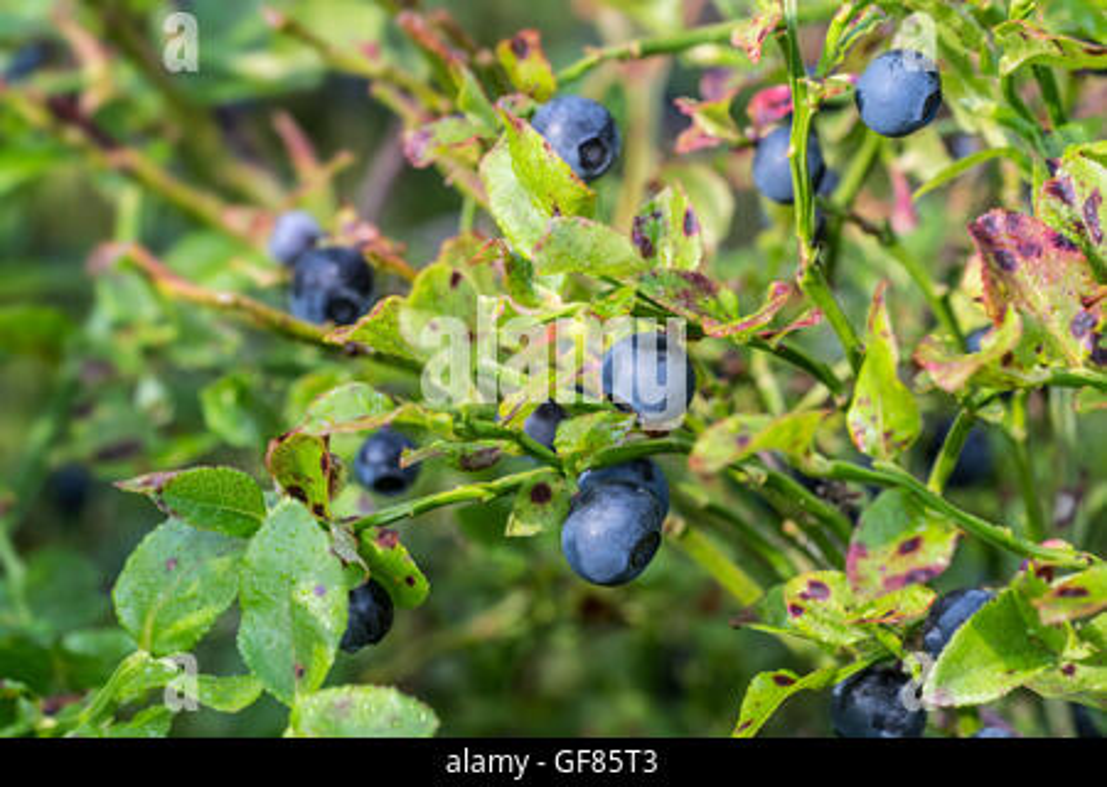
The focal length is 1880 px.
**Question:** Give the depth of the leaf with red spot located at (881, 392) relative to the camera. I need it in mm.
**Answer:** 137

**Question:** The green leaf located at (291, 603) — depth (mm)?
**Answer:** 143

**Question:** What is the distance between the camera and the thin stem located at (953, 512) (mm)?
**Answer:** 137

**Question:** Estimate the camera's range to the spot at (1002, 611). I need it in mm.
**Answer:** 137

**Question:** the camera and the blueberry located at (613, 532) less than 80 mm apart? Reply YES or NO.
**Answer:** NO

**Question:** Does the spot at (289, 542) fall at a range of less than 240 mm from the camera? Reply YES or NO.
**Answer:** YES

